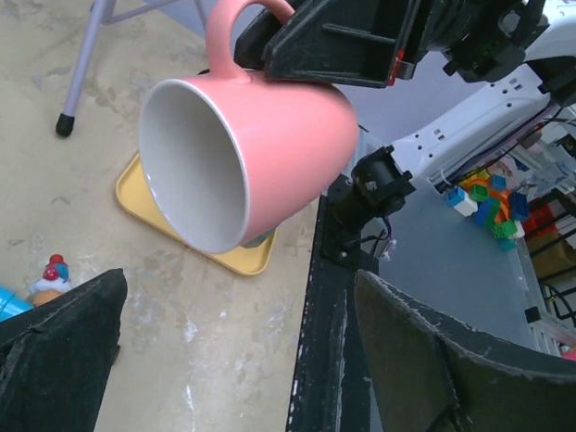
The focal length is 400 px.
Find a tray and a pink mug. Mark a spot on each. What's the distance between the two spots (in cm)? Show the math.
Tray: at (244, 260), depth ≈ 53.5 cm
Pink mug: at (247, 139), depth ≈ 15.7 cm
Difference across the image ≈ 9.4 cm
Depth difference = 53.5 - 15.7 = 37.8 cm
Distance = √(difference across the image² + depth difference²) = √(9.4² + 37.8²) = 39.0 cm
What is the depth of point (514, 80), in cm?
49.6
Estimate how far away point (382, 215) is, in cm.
61.5
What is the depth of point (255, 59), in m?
0.182
